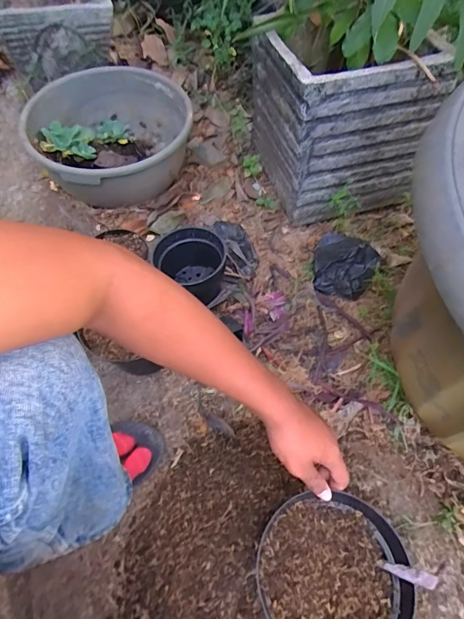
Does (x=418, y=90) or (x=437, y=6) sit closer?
(x=437, y=6)

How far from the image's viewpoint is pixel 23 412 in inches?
10.95

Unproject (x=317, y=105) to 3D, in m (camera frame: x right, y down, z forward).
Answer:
(0.153, -0.364, 0.748)

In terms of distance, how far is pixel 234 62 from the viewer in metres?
1.26

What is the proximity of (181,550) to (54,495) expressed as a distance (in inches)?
12.10

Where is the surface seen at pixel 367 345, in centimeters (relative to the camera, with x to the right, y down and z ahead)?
(26.8, 7.1, 83.1)

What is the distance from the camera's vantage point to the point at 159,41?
143.8 centimetres

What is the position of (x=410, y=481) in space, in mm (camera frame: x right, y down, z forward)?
(301, 290, 708)

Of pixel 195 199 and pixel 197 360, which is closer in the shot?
pixel 197 360

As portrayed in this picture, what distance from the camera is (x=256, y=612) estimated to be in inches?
21.14

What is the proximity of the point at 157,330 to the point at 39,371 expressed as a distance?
101 mm

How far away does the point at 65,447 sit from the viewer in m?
0.35

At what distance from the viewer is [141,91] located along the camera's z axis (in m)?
1.13

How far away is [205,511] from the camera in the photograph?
2.075 feet

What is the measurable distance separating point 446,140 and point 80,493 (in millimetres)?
574

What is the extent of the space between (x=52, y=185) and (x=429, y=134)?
94.7 cm

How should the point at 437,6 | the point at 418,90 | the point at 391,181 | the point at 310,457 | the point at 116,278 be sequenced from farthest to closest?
the point at 391,181
the point at 418,90
the point at 437,6
the point at 310,457
the point at 116,278

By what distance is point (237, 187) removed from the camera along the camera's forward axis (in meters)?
1.07

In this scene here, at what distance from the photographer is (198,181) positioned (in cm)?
109.2

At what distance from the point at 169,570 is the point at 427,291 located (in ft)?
1.76

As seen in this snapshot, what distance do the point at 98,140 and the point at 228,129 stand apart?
354 mm

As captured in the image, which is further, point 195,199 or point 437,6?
point 195,199

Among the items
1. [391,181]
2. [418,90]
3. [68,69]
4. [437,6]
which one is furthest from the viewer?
[68,69]
